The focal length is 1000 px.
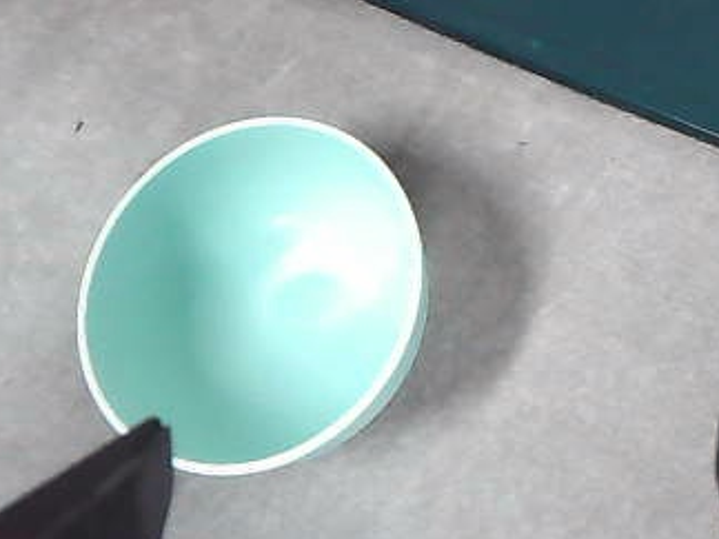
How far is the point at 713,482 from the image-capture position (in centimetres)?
31.4

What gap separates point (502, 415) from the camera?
34.4 centimetres

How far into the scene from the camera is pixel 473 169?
37.7 centimetres

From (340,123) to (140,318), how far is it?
0.110m

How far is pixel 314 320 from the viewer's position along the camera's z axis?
14.94 inches

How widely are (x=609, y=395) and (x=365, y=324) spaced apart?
0.093 meters

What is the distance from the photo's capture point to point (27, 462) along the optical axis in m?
0.404

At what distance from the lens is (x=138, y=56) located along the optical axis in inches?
17.77

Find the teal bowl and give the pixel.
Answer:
(254, 293)

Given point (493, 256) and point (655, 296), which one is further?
point (493, 256)

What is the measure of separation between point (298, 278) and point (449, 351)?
0.224 ft

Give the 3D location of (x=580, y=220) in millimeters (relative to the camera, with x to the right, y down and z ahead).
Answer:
(80, -18, 356)

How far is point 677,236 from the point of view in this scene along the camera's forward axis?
341 mm

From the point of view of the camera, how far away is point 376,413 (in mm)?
328

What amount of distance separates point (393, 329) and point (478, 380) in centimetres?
3.7

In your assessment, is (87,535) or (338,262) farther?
(338,262)

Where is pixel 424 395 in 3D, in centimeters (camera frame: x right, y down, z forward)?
(2.3, 4.5, 35.7)

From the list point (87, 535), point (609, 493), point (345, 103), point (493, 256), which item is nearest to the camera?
point (87, 535)
